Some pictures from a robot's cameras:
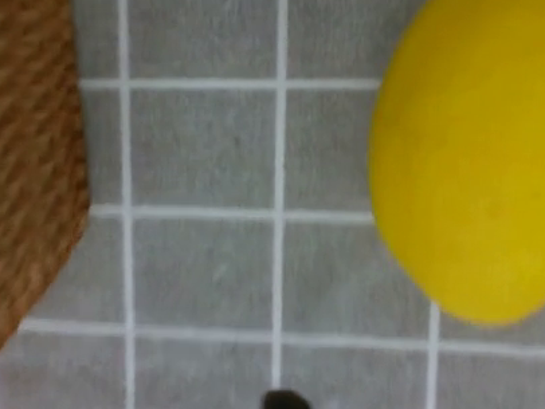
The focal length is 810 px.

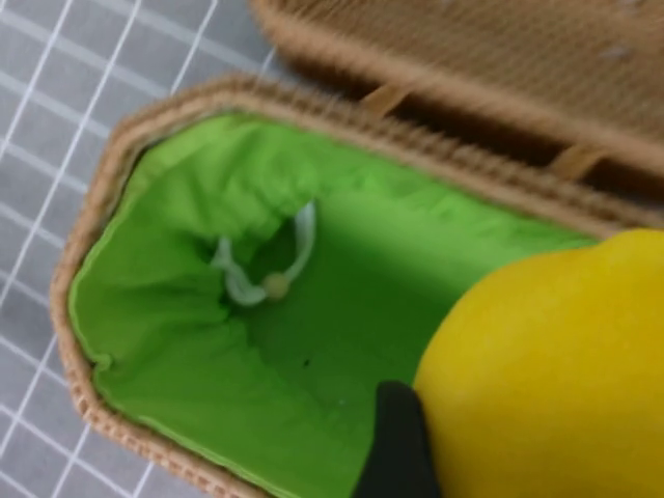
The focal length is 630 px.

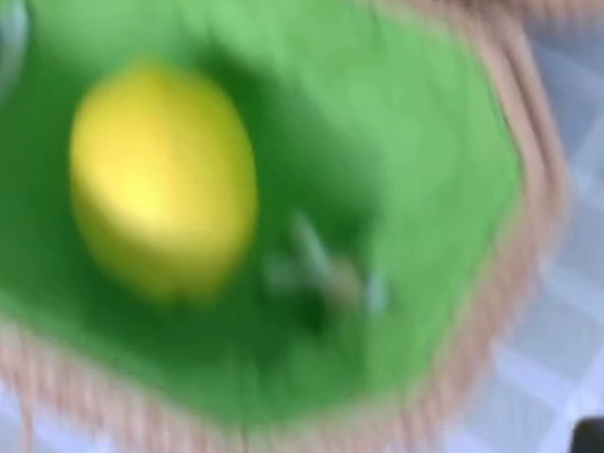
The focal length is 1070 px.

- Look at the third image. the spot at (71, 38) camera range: 0.403 m
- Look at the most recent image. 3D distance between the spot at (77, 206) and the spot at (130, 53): 0.069 m
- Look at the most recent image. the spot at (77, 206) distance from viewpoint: 0.369 m
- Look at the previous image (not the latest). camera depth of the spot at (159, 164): 0.249 m
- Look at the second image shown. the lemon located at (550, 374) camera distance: 0.091 m
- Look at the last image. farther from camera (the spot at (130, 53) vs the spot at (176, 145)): The spot at (130, 53)
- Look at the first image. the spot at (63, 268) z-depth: 0.265 m
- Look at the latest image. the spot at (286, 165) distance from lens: 0.395 m
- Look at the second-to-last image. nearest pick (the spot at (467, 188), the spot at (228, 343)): The spot at (467, 188)
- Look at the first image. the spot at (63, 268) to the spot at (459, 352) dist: 0.131 m
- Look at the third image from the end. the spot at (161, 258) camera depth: 0.261 m
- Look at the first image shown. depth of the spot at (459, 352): 0.263 m
